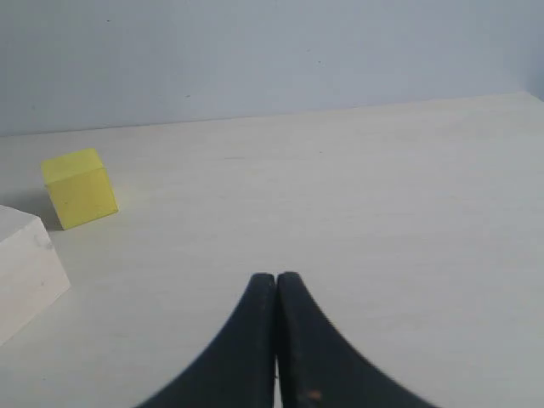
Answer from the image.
Along the line the hand is pointing, how far ahead of the fingertips does the yellow cube at 80,188 lie?
a: 46 cm b: 23 cm c: 33 cm
Answer: c
If the gripper were to line up with the large cube at 25,267, would it shift left or right?
a: left b: right
Answer: a
Along the approach axis only, how far from the fingertips to the large cube at 25,267?
a: 20 cm b: 12 cm c: 34 cm
Answer: a
Left or right: which way must the jaws travel to line up with the yellow cube at 80,188?
a: right b: left
Answer: b
